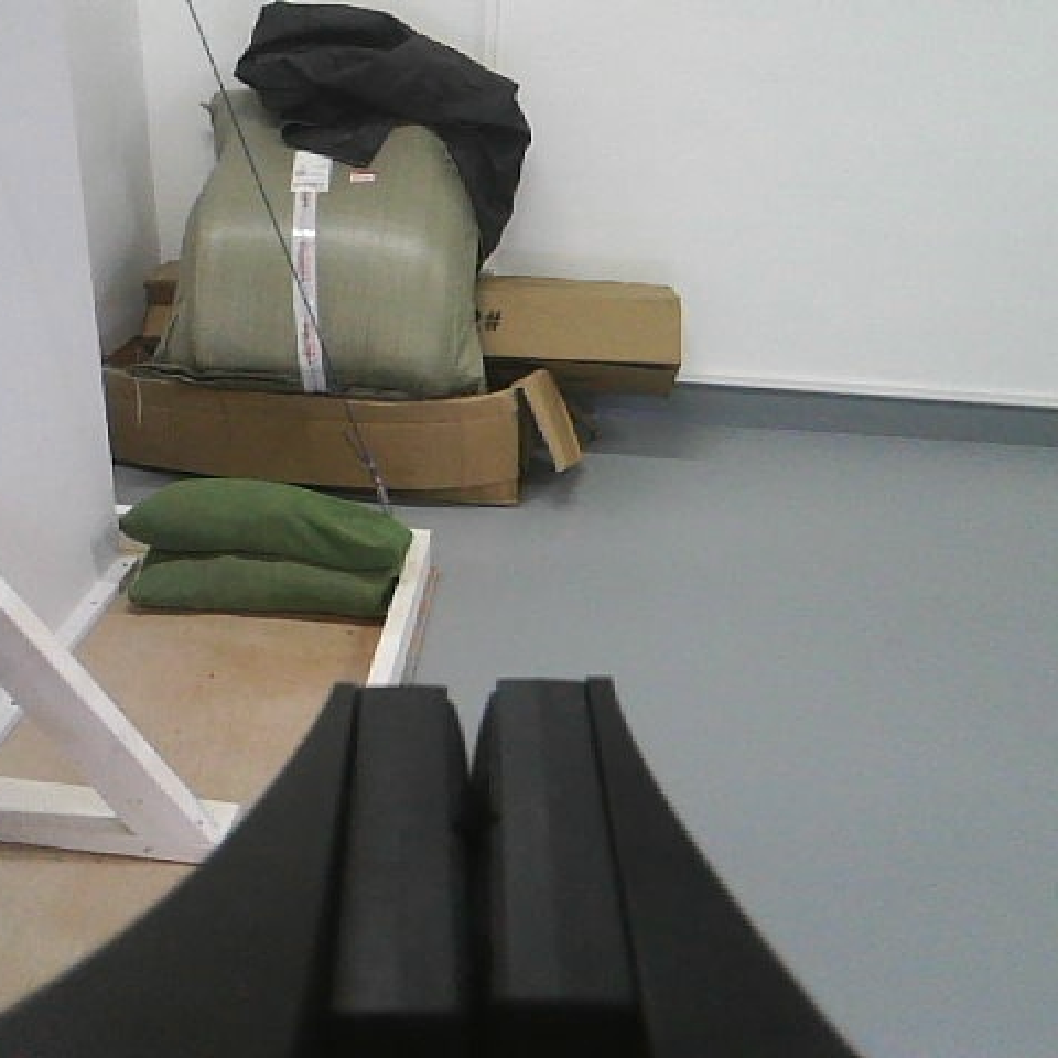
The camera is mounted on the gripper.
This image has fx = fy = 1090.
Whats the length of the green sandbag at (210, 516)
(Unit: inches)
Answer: Around 17.9 inches long.
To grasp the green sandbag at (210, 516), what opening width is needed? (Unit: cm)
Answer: Somewhere near 11.7 centimeters.
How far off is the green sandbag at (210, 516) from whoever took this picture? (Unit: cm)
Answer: Depth: 178.6 centimeters.
